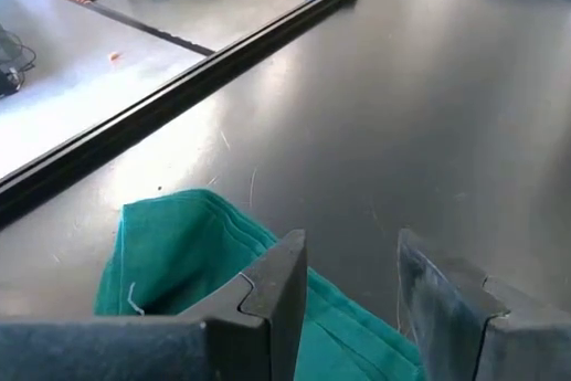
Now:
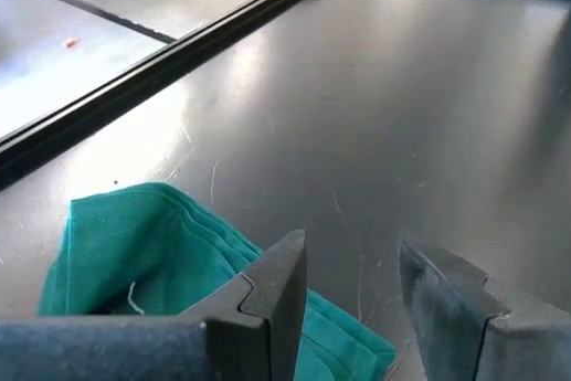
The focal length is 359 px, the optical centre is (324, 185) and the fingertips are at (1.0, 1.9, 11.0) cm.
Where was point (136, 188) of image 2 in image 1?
[180, 194]
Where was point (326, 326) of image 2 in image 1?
[365, 335]
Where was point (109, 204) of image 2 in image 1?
[157, 209]
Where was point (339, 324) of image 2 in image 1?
[379, 334]
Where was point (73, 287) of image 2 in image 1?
[126, 288]
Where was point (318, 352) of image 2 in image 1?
[358, 362]
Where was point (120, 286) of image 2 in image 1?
[167, 288]
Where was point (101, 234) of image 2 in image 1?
[150, 238]
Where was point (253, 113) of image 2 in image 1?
[288, 121]
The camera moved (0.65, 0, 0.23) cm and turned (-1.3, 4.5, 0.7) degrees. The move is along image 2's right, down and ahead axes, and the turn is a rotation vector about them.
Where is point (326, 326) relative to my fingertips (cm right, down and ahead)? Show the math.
Same point in image 1: (365, 335)
Lens distortion: small
Corrected for the turn = (365, 335) rotated by (1.3, -4.5, -0.7) degrees = (338, 324)
Shift in x = 338 − 326 = 12 px
Pixels from centre = 338 − 324 = 14 px
Depth = (focal length × move right − pixels from centre × move ahead) ÷ shift = (359 × 0.65 − 14 × 0.23) ÷ 12 = (233.35 − 3.22) ÷ 12 = 230.13 ÷ 12 = 19.2 cm
Right of the camera = (x − centre x) × depth ÷ focal length = (326 − 324) × 19.2 ÷ 359 = 0.1 cm
Down from the camera = (y − centre y) × depth ÷ focal length = (326 − 185) × 19.2 ÷ 359 = 7.5 cm
Offset = (right, down, depth) − fingertips = (0.1, 7.5, 19.2) − (1.0, 1.9, 11.0) = (-0.9, 5.6, 8.2) cm
Is that point where the fingertips would close? no
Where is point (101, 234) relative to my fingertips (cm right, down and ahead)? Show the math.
Same point in image 1: (150, 238)
Lens distortion: small, but the point shifts too little to triangulate reliably
Depth by eye ≈ 19.6 cm
Right of the camera = (x − centre x) × depth ÷ focal length = (101 − 324) × 19.6 ÷ 359 = -12.2 cm
Down from the camera = (y − centre y) × depth ÷ focal length = (234 − 185) × 19.6 ÷ 359 = 2.7 cm
Offset = (right, down, depth) − fingertips = (-12.2, 2.7, 19.6) − (1.0, 1.9, 11.0) = (-13.2, 0.8, 8.6) cm
Is that point where the fingertips would close? no
